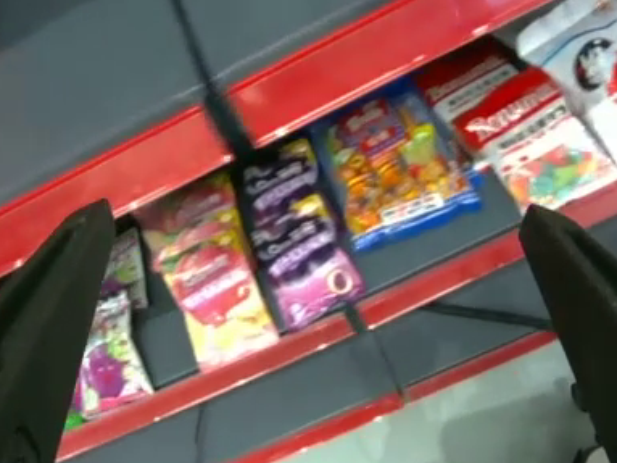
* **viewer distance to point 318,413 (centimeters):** 100.4
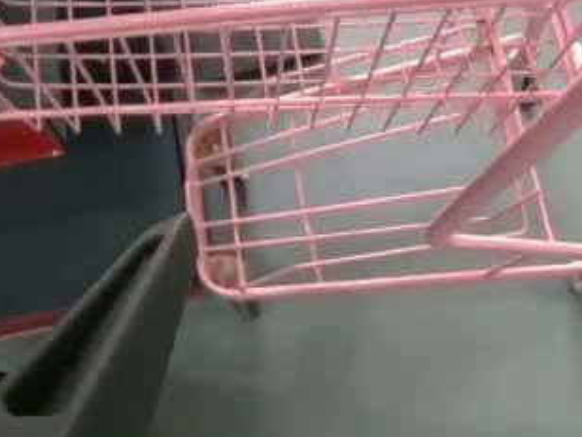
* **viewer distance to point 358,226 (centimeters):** 98.2
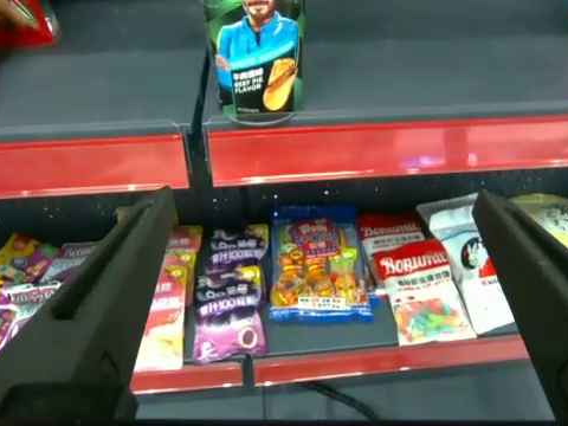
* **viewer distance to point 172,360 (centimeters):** 59.3
